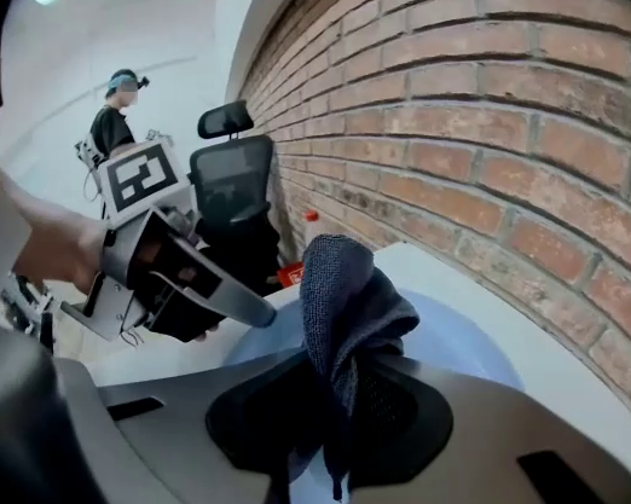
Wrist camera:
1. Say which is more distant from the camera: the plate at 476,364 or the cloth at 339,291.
plate
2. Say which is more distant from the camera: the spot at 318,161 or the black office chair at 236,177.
black office chair at 236,177
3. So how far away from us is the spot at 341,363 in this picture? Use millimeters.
82
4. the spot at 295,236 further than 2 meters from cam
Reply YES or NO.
NO
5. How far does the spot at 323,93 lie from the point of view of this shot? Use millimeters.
398
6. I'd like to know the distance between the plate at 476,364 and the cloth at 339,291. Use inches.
6.4
